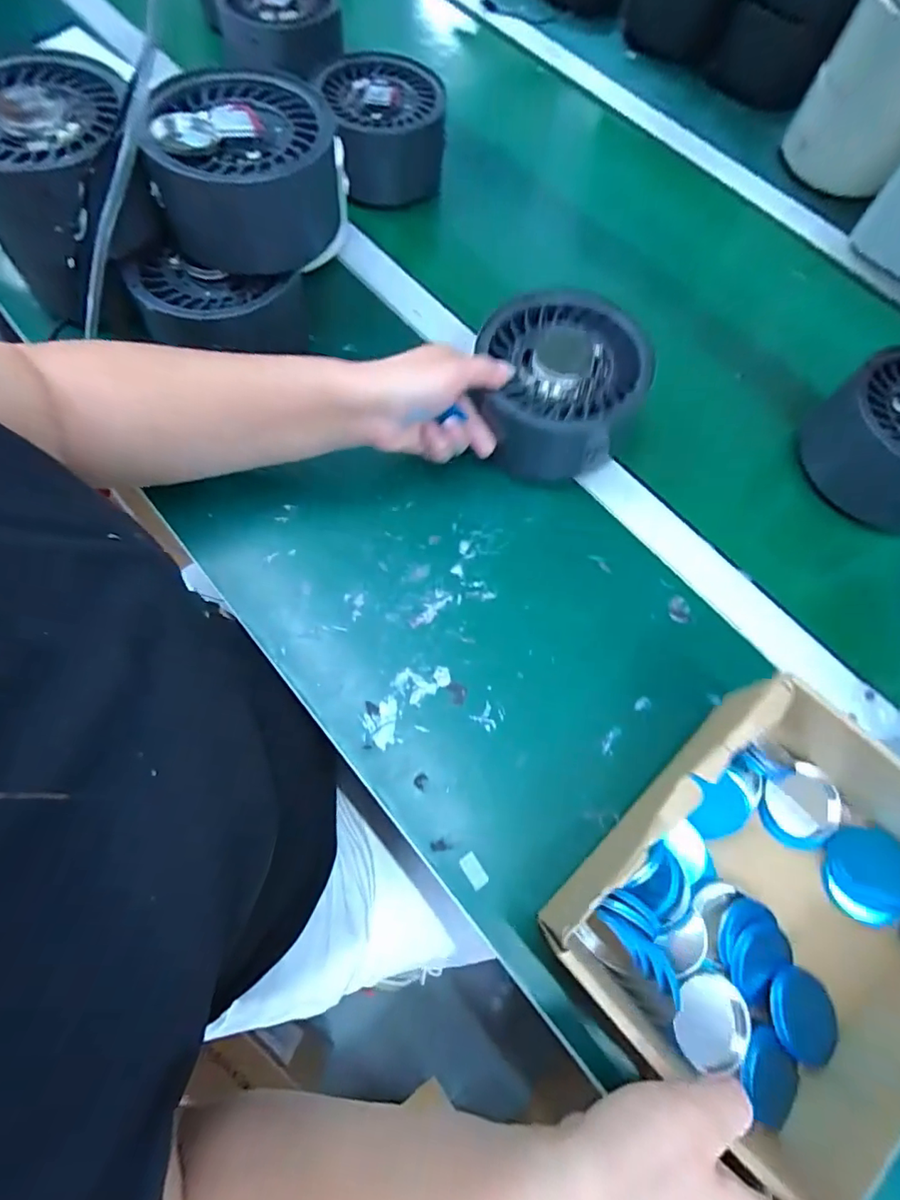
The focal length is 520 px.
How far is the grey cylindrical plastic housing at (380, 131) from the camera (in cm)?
55.1
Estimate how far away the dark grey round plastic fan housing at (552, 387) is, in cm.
43.5
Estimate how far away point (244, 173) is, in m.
0.366
